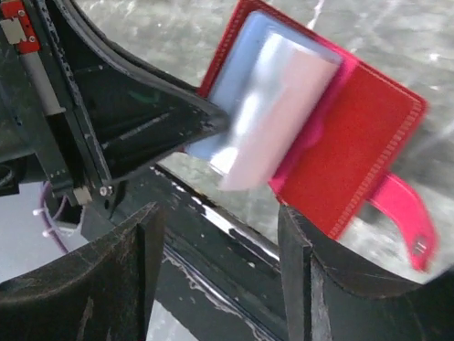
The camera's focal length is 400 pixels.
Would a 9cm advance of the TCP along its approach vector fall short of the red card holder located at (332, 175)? no
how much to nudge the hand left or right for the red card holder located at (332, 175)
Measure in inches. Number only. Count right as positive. 2.4
